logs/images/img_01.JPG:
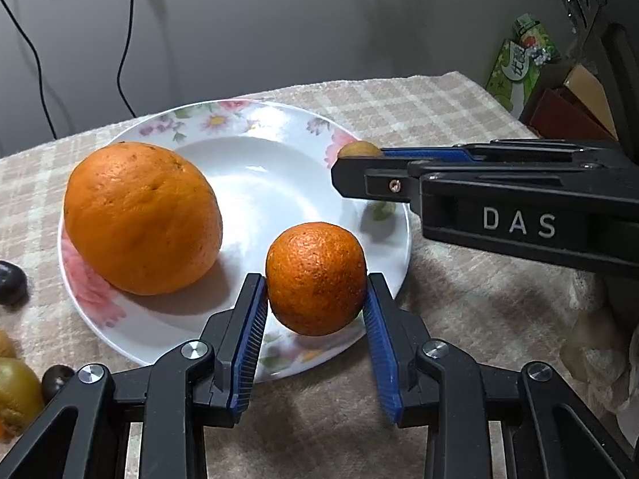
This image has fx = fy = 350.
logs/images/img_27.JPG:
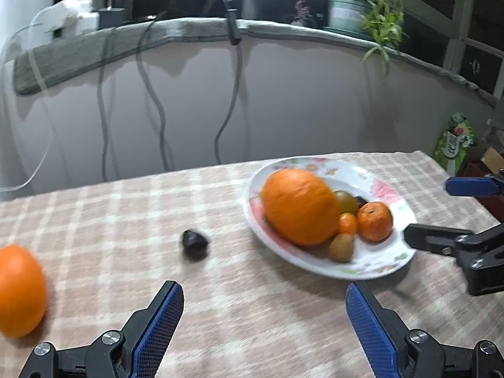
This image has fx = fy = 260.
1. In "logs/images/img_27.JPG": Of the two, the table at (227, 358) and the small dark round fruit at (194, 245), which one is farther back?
the small dark round fruit
